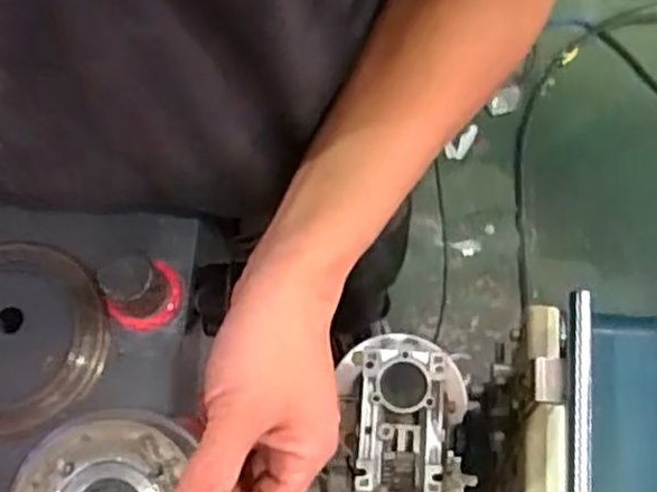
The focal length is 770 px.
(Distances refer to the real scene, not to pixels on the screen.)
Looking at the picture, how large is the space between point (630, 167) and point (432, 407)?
957 millimetres

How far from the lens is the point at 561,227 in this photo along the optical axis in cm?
137.7

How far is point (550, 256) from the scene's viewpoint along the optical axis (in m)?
1.361

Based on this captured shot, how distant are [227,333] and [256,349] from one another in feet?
0.052

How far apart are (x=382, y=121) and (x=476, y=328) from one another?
3.315 ft

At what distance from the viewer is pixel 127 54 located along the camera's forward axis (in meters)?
0.298

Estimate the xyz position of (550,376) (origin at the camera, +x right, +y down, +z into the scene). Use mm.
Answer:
(157, 92, 538)

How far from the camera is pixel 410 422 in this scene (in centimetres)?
65.0

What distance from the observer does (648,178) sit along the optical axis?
141.4 centimetres

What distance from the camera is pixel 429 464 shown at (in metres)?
0.622

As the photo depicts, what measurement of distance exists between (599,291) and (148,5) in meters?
1.179

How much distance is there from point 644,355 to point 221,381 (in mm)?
354

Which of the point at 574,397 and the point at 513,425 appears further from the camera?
the point at 513,425

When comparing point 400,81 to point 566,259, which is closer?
point 400,81

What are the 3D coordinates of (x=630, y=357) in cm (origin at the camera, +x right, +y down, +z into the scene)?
(22.1, 8.2, 55.8)

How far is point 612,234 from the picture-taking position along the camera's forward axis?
1.368m

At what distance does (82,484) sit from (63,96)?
0.174 meters

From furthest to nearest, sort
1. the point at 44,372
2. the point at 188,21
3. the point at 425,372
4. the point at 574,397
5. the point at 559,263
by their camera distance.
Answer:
1. the point at 559,263
2. the point at 425,372
3. the point at 574,397
4. the point at 44,372
5. the point at 188,21

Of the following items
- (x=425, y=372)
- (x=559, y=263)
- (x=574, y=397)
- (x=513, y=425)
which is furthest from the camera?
(x=559, y=263)

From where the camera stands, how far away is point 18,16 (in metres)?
0.269

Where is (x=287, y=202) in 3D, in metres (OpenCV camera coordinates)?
(-0.020, -0.020, 0.372)

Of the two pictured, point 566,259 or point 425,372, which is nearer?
point 425,372

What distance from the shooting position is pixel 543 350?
0.566 m
